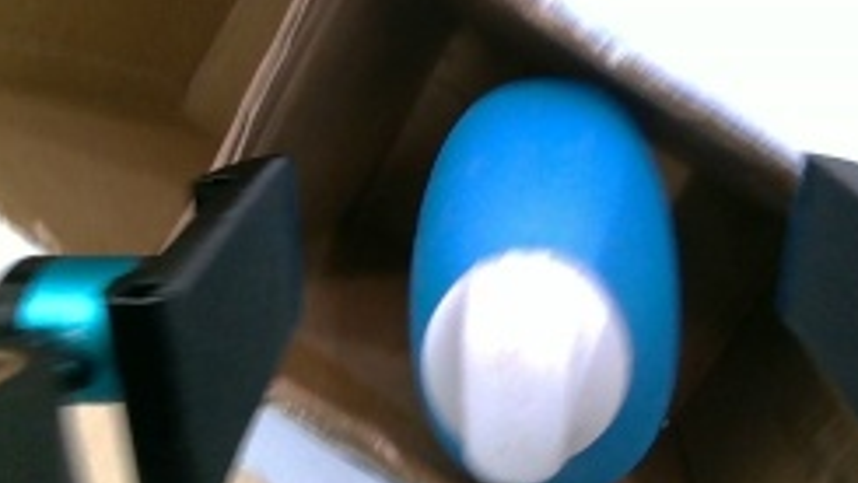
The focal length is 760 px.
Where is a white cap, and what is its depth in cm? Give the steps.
Pixel: (523, 355)
Endpoints: (472, 271), (578, 448)
Span in the image = √((578 - 472)² + (448 - 271)²) = 206 px
True span ≈ 3.4 cm
Distance from the camera = focal length × true span / span in the image = 760 × 3.4 / 206 = 12.5 cm
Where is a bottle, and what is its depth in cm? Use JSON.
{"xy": [544, 299], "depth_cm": 12.5}
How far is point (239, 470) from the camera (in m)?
0.35
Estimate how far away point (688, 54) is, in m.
0.30
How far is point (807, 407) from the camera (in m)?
0.21
